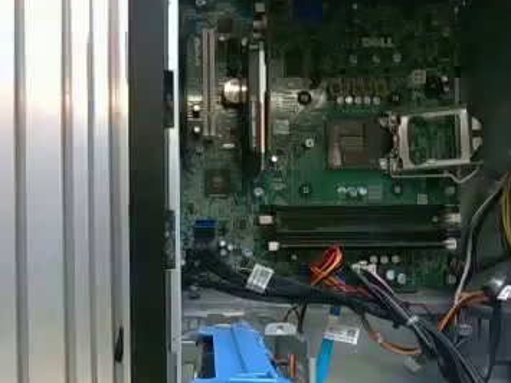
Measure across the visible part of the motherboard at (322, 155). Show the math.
Physical size ≈ 20.4 cm
Endpoints: (317, 255), (331, 8)
Size in pixels = √((331 - 317)² + (255 - 8)²) = 247 px
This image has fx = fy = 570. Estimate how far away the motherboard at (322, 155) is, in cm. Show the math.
Distance from the camera = focal length · physical size / size in pixels = 570 · 20.4 / 247 = 47.1 cm
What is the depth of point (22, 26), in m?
0.484
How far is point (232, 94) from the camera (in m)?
0.458
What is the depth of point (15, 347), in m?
0.476
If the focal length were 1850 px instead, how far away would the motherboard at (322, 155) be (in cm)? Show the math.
Distance from the camera = focal length · physical size / size in pixels = 1850 · 20.4 / 247 = 152.8 cm
